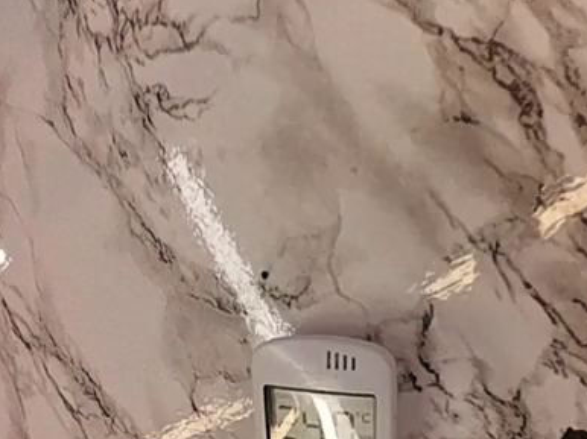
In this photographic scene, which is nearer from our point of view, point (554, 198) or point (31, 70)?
point (554, 198)

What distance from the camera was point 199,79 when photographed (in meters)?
0.190

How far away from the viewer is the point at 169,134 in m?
0.195

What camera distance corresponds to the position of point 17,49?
9.22 inches

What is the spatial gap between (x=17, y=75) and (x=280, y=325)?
18.2 centimetres

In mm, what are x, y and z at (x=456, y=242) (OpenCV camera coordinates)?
(50, 7, 155)

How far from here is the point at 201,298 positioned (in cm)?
19.0

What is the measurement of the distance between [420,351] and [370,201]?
0.166 feet

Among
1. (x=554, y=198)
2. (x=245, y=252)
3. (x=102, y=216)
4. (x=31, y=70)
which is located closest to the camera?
(x=554, y=198)

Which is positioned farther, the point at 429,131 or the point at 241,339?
the point at 241,339

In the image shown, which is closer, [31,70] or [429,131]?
[429,131]

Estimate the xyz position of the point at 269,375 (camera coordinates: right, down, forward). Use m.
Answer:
(-0.008, 0.049, 0.161)

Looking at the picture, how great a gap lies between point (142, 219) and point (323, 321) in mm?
82

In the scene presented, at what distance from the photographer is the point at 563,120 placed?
0.141m

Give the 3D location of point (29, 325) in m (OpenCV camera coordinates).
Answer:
(-0.128, 0.051, 0.229)

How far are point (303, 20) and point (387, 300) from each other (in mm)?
99

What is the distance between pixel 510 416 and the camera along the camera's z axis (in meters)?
0.148

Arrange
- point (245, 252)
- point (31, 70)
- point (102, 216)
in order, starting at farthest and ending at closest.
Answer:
point (31, 70) → point (102, 216) → point (245, 252)

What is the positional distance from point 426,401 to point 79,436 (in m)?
0.161

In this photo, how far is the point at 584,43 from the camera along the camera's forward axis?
13.8 centimetres

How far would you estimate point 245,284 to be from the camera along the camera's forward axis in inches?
7.19

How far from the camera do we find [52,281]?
221 millimetres

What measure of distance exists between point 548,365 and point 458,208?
2.24 inches
